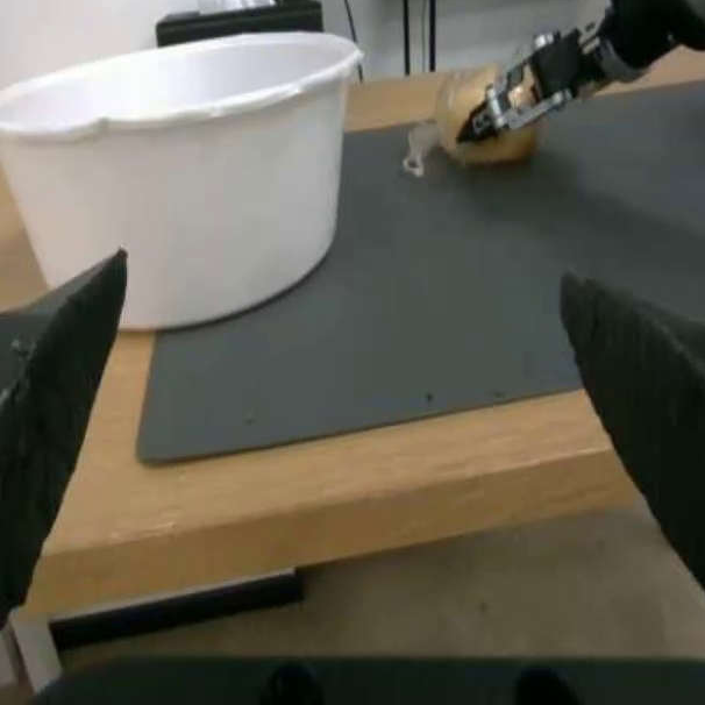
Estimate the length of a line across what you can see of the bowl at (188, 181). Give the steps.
Physical span ≈ 17.7 cm
Endpoints: (25, 222), (342, 143)
Span in pixels = √((342 - 25)² + (222 - 143)²) = 327 px
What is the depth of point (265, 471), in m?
0.23
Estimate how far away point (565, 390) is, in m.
0.24
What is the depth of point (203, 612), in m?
1.15
